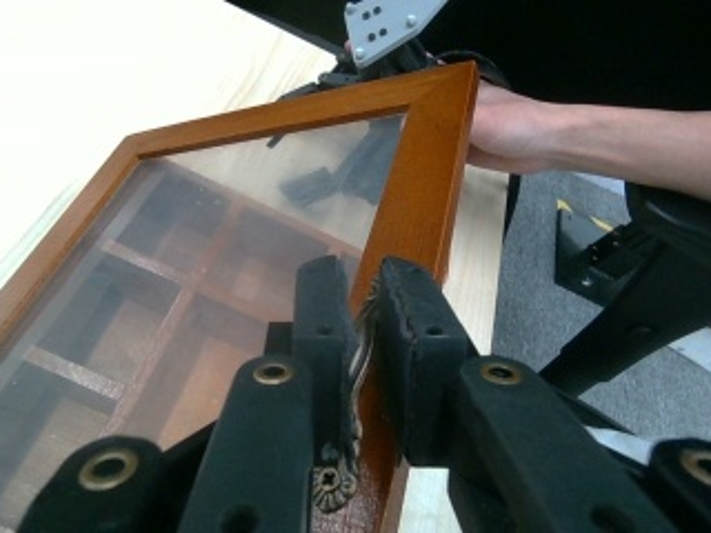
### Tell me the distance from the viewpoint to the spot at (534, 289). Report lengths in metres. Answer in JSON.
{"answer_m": 1.508}

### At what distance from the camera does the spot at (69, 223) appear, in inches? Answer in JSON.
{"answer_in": 9.7}

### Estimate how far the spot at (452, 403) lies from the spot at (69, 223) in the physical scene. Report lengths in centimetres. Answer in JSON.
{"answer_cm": 24.3}

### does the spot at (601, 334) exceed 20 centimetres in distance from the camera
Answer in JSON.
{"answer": true}

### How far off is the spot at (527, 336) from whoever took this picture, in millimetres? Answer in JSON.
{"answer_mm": 1406}

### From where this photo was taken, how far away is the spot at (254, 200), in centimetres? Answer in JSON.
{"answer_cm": 22.3}

